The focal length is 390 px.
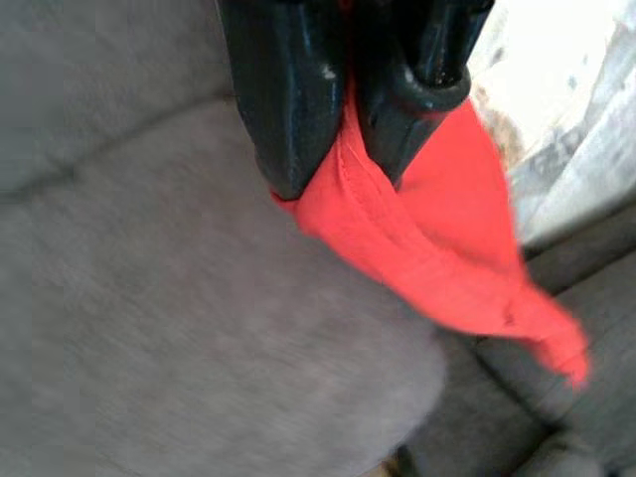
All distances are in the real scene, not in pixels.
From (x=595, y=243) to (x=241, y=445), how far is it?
1.036 meters

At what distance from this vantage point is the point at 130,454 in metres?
0.199

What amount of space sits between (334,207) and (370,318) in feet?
0.533

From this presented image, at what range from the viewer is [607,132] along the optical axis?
98.4 centimetres

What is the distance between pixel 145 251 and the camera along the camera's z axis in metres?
0.194

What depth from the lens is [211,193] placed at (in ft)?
0.665

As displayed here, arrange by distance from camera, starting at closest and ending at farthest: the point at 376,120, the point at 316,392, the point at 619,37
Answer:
the point at 376,120, the point at 316,392, the point at 619,37

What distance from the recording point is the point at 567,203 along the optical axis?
1.064m

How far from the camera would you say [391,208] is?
7.4 cm

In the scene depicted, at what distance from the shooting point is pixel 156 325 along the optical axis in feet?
0.629

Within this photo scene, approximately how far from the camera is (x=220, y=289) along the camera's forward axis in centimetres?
19.6

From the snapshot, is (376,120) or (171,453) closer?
(376,120)

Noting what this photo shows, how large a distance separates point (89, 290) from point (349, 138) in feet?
0.578

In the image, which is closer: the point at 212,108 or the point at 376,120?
the point at 376,120

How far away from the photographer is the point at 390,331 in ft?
0.765

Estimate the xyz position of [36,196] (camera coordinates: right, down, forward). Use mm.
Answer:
(-155, -23, 214)

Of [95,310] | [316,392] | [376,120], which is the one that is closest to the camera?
[376,120]

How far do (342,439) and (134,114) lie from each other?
24.0 cm

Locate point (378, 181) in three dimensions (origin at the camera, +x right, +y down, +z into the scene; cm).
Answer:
(1.0, -1.0, 6.9)

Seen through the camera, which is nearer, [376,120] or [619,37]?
[376,120]

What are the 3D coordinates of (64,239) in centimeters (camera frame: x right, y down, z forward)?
(-12.8, 0.1, 19.6)

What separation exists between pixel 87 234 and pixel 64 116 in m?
0.084

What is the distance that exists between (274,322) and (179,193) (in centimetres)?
8.3
